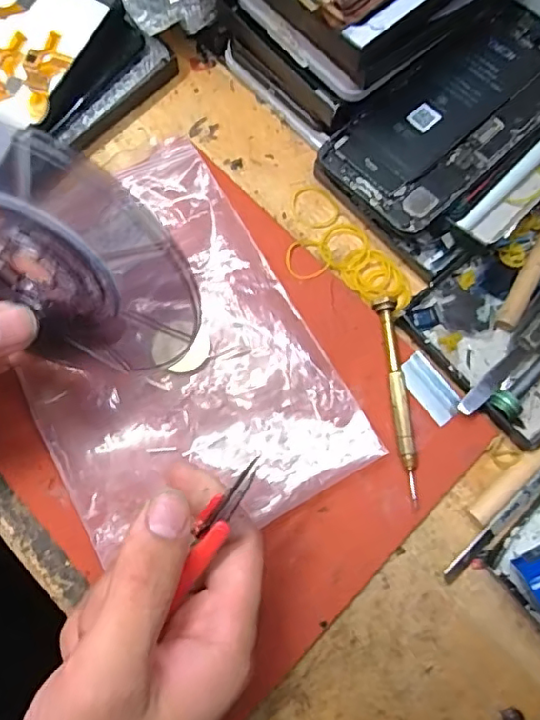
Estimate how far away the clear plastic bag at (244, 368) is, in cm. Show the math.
Opposite edges: (119, 174), (311, 497)
True size across the line of sight ≈ 20.1 cm
Apparent size = √((311 - 119)² + (497 - 174)²) = 376 px
Focal length ≈ 560 px
Depth = focal length × true size / apparent size = 560 × 20.1 / 376 = 29.9 cm
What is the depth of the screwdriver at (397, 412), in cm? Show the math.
Opposite edges: (385, 298), (413, 506)
True size across the line of sight ≈ 11.1 cm
Apparent size = √((413 - 385)² + (506 - 298)²) = 210 px
Depth = focal length × true size / apparent size = 560 × 11.1 / 210 = 29.6 cm
